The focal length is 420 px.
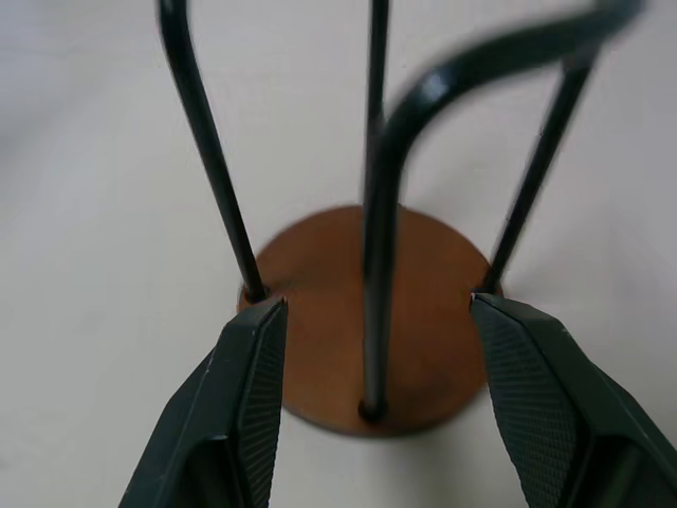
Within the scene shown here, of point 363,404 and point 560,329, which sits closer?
point 560,329

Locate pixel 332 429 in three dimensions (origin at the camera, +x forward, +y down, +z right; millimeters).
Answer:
(144, 60, -1)

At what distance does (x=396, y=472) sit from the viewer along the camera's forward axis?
5.26 inches

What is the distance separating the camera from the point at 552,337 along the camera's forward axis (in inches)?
2.88

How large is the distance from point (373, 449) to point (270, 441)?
0.250 feet

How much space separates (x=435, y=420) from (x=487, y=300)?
0.210ft

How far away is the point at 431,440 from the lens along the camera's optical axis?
138mm

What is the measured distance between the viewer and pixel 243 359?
70mm

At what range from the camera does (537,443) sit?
2.77 inches

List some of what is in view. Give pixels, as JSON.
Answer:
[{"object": "disc", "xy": [423, 319]}]

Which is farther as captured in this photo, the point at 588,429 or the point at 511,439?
the point at 511,439

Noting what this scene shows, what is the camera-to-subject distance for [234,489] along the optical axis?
0.206 feet

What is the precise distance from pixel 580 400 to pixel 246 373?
5.1 cm

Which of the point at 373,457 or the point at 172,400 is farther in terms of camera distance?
the point at 373,457

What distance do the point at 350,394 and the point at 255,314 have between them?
3.05 inches

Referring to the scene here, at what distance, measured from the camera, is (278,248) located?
19.5 cm

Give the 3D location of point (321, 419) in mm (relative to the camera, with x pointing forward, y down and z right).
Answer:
(144, 57, -5)

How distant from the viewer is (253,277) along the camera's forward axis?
0.170m
